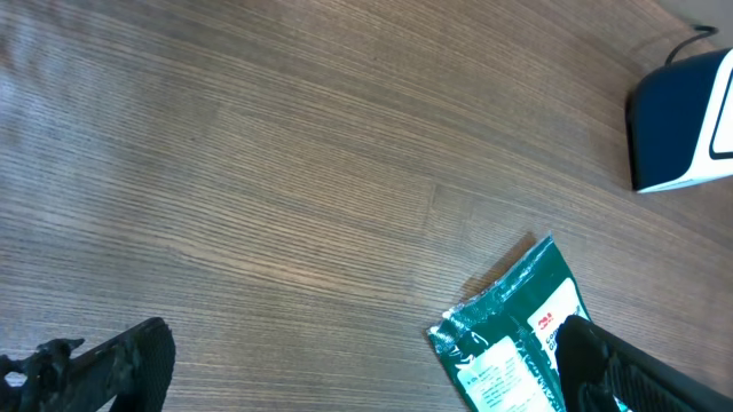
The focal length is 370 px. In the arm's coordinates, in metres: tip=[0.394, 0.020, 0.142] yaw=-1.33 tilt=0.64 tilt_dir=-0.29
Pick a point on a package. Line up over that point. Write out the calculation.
Package: pixel (493, 338)
Spot straight below the gripper: (280, 277)
Gap right in the picture ≈ 0.163 m
Gap up in the picture ≈ -0.050 m
Picture right, in the arm's axes = (cos(yaw), sin(yaw)) = (cos(-1.33), sin(-1.33)) = (0.238, -0.971)
Picture up, in the arm's axes = (-sin(yaw), cos(yaw)) = (0.971, 0.238)
Move = gap right * picture right + gap up * picture up = 0.163 * (0.238, -0.971) + (-0.050) * (0.971, 0.238) = (-0.010, -0.170) m
Target = tip + move = (0.394, 0.020) + (-0.010, -0.170) = (0.384, -0.150) m
Length of the move = sqrt((-0.010)^2 + (-0.170)^2) = 0.170 m
Already lined up (within 0.02 m)? 0.170 >= 0.02, so no
